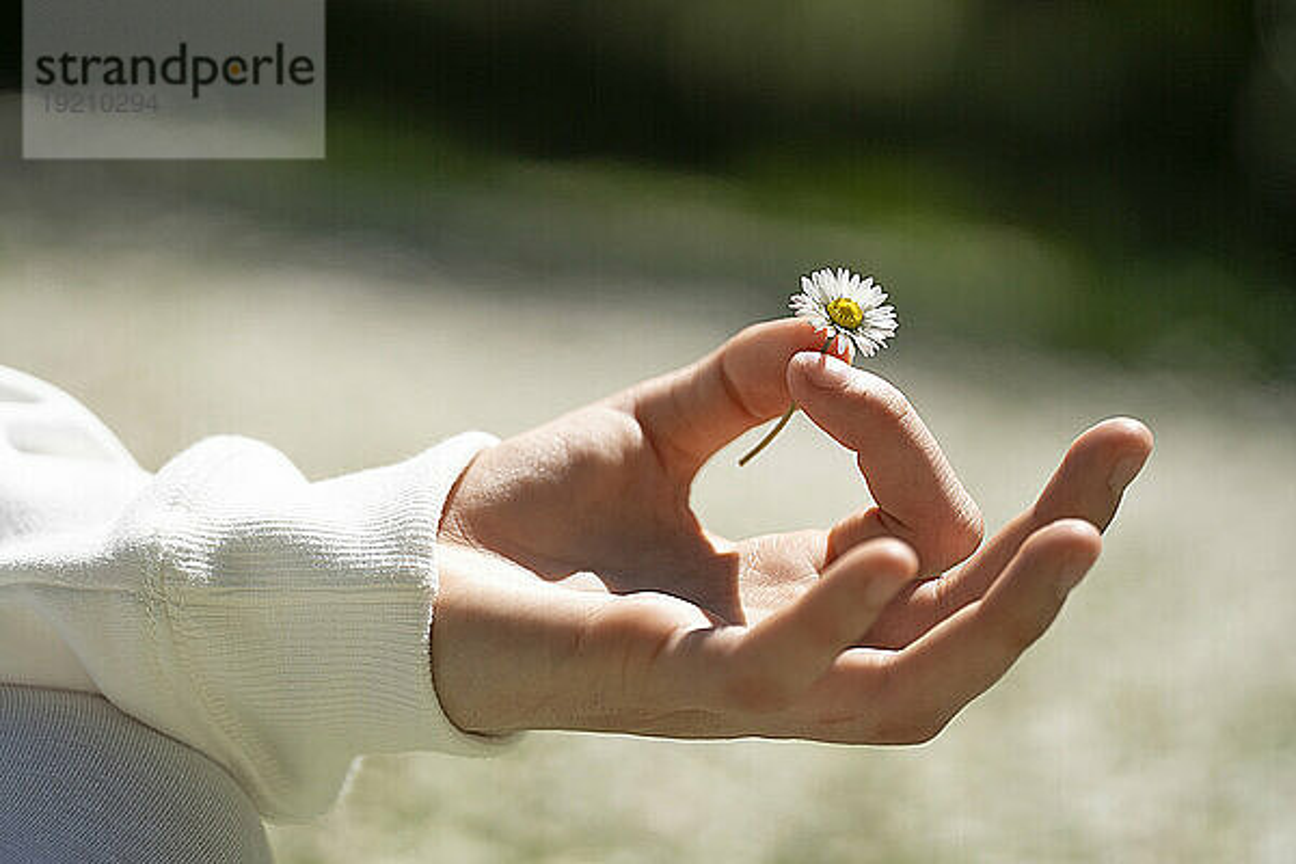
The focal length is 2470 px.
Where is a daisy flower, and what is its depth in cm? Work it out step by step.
Position in the image: (839, 322)
Edge pixels: (739, 465), (867, 277)
Size in the image = sqrt((867 - 739)^2 + (465 - 277)^2) = 227 px
Actual size: about 5.0 cm
Distance from the camera = focal length * actual size / size in the image = 2470 * 5.0 / 227 = 54.4 cm
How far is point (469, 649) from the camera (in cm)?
51.2
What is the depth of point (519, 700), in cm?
51.3
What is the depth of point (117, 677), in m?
0.53
